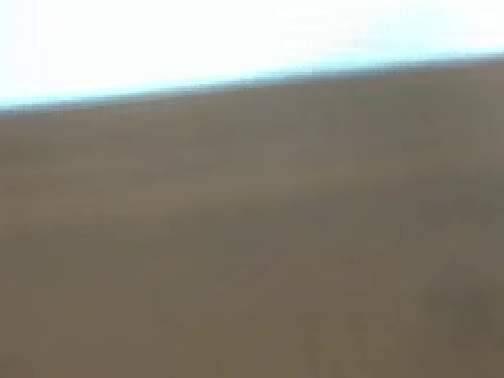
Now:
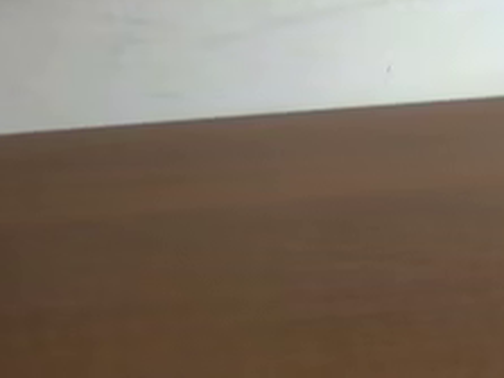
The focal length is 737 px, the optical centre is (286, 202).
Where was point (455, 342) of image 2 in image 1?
[327, 367]
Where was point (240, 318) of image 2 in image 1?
[123, 344]
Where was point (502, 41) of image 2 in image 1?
out of view
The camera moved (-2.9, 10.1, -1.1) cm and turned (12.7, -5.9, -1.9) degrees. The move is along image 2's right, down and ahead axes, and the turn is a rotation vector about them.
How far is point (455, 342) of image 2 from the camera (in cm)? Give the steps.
Match in image 1: (327, 367)
Lens distortion: small
With the camera's turn undone = (327, 367) rotated by (-12.7, 5.9, 1.9) degrees = (402, 557)
Parallax in y = 557 - 342 = 215 px
Pixels from centre = 557 - 202 = 355 px
Depth = (focal length · move down - pixels from centre · move ahead) / parallax = (737 · 10.1 - 355 · (-1.1)) / 215 = (7443.7 - (-390.5)) / 215 = 7834.2 / 215 = 36.4 cm
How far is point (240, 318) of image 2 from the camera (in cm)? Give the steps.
Match in image 1: (123, 344)
Lens distortion: small
With the camera's turn undone = (123, 344) rotated by (-12.7, 5.9, 1.9) degrees = (185, 515)
Parallax in y = 515 - 318 = 197 px
Pixels from centre = 515 - 202 = 313 px
Depth = (focal length · move down - pixels from centre · move ahead) / parallax = (737 · 10.1 - 313 · (-1.1)) / 197 = (7443.7 - (-344.3)) / 197 = 7788 / 197 = 39.5 cm
